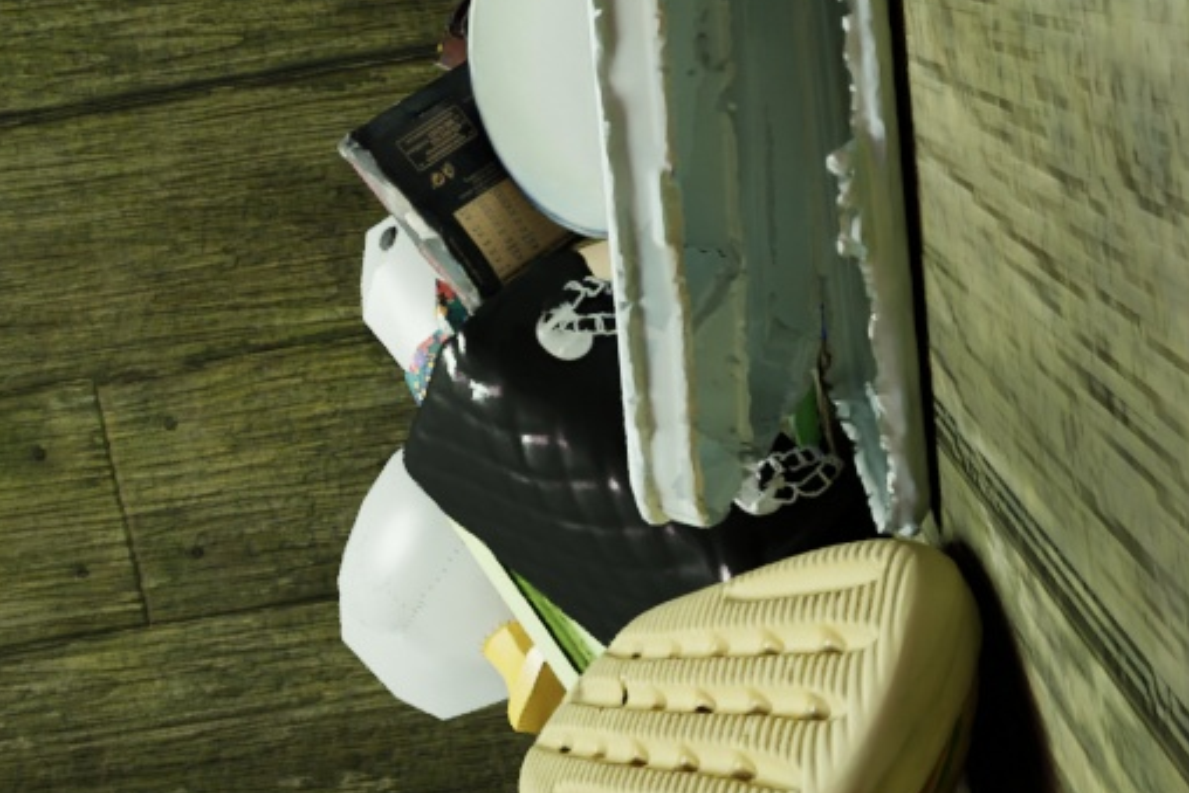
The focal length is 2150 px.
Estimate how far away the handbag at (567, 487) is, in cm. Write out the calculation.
Opposite edges: (525, 268), (873, 537)
Real size ~ 14.6 cm
Apparent size = sqrt((873 - 525)**2 + (537 - 268)**2) = 440 px
Distance = focal length * real size / apparent size = 2150 * 14.6 / 440 = 71.3 cm
